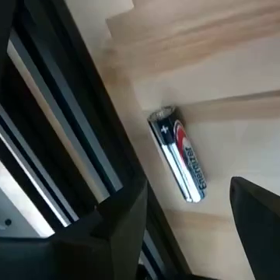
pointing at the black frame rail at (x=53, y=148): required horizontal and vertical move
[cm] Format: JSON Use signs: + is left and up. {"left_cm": 7.4, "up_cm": 0.3}
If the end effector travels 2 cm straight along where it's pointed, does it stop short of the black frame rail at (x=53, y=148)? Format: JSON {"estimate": true}
